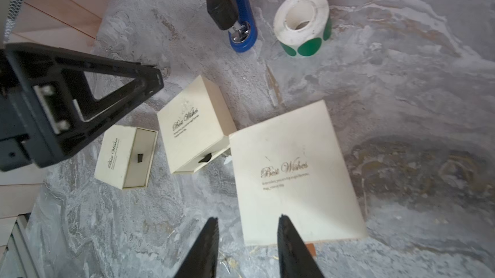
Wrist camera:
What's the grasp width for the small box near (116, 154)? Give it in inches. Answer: I'd estimate 3.4 in.
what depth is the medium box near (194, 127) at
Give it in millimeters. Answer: Estimated at 216 mm.
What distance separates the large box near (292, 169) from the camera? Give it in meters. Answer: Roughly 0.156 m.
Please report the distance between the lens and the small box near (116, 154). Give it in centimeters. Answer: I'd estimate 27.6 cm.
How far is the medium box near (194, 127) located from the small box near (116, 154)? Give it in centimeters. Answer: Estimated: 14.6 cm.
